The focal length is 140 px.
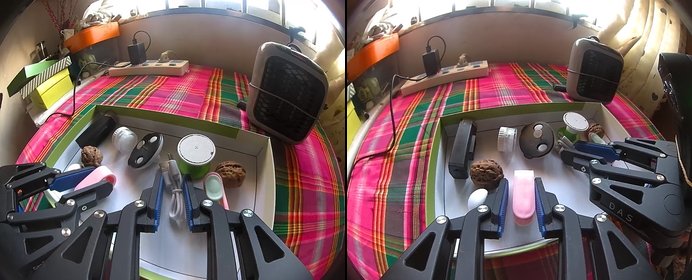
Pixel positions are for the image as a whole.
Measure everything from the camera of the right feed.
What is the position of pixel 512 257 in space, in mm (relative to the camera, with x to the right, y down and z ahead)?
(-7, 99, 84)

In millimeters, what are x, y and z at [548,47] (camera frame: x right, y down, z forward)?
(108, -355, 427)

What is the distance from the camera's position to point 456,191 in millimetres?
120

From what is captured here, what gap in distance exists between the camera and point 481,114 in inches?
6.23

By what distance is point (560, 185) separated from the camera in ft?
0.440

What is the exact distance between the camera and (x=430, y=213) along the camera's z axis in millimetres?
77

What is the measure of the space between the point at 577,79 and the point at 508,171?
0.204m

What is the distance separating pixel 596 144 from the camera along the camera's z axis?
0.136 meters

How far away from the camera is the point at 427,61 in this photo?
0.250 metres

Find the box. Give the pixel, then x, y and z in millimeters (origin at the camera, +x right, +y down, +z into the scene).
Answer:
[437,152], at (-85, 12, 125)

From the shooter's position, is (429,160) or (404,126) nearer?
(429,160)

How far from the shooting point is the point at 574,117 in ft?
0.531

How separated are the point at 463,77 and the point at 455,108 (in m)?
0.137

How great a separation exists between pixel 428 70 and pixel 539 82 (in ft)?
0.962

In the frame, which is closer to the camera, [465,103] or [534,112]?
[534,112]

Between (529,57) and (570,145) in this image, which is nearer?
(570,145)

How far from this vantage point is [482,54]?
41.5cm

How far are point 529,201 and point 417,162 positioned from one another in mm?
146
